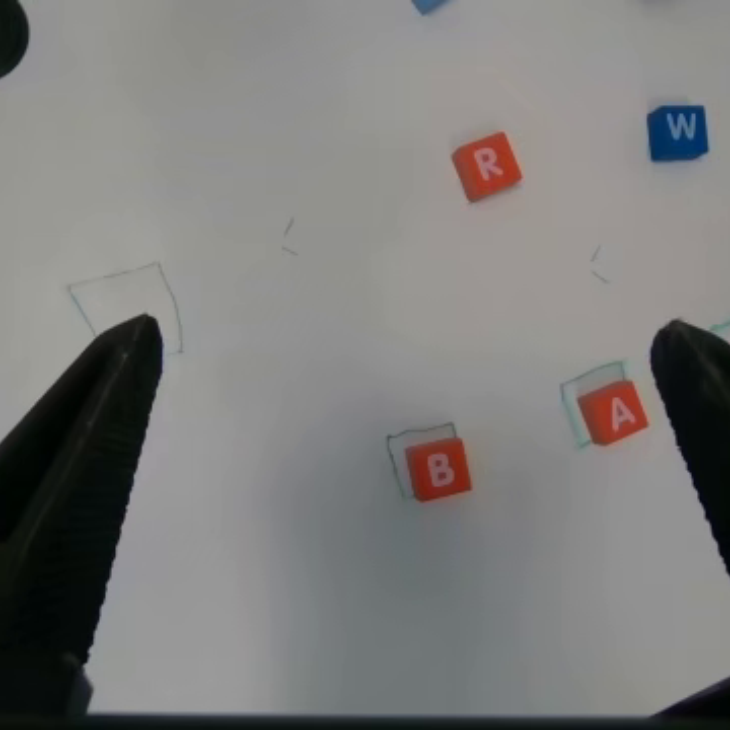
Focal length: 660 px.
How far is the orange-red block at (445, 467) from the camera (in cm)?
37.6
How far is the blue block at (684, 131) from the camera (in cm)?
39.4
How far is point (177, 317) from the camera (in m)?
0.353
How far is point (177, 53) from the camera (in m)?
0.359
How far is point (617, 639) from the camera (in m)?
0.384
